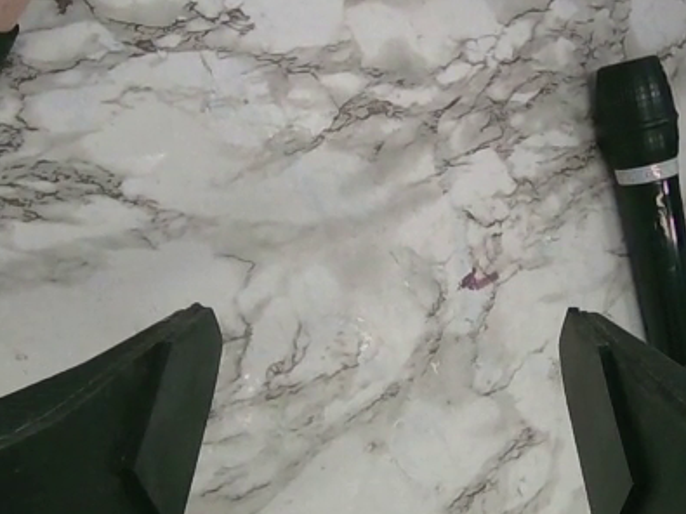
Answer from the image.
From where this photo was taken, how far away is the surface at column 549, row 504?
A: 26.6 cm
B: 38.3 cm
B
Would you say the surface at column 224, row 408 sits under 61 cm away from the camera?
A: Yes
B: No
A
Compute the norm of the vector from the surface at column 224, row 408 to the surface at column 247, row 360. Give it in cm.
2.2 cm
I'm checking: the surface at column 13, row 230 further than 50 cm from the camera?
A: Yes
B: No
B
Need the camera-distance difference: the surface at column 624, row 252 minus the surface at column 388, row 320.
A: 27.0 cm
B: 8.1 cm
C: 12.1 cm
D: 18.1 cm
B
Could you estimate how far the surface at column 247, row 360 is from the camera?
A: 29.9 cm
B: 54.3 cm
A
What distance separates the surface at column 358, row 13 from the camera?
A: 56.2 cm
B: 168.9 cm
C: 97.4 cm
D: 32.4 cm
D
